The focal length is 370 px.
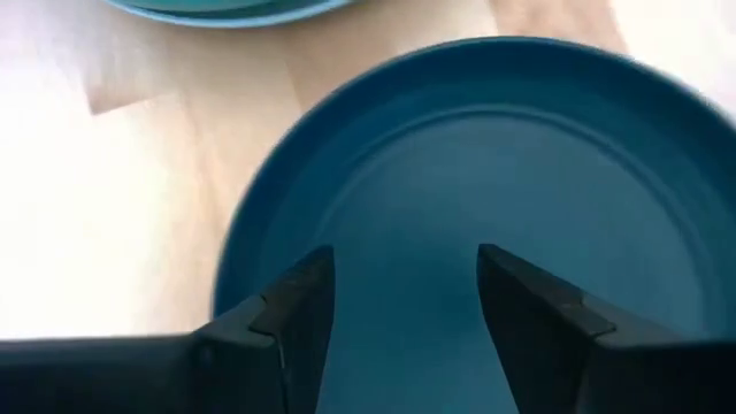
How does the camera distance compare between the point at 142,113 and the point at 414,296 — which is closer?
the point at 414,296

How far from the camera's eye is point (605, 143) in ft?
0.46

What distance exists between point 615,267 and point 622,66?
7.1cm

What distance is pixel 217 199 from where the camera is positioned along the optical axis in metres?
0.16

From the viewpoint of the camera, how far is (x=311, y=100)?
0.16 m

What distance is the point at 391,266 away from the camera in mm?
143

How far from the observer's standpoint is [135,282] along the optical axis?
0.16 metres

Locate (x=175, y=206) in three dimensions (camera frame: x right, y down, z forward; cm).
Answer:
(-8.3, 0.0, 16.1)

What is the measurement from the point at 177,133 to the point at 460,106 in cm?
12.2

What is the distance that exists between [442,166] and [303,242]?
0.06 m

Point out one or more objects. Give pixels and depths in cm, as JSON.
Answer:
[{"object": "dark navy plate", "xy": [483, 219], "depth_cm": 14.3}]

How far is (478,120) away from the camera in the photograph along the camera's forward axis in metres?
0.14

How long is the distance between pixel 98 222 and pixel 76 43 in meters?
0.09

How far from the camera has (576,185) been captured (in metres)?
0.14

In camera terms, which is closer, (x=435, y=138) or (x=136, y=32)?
(x=435, y=138)

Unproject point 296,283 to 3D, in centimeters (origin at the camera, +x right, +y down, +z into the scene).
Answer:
(-1.5, 1.6, 7.9)

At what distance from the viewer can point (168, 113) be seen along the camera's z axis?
0.17 m
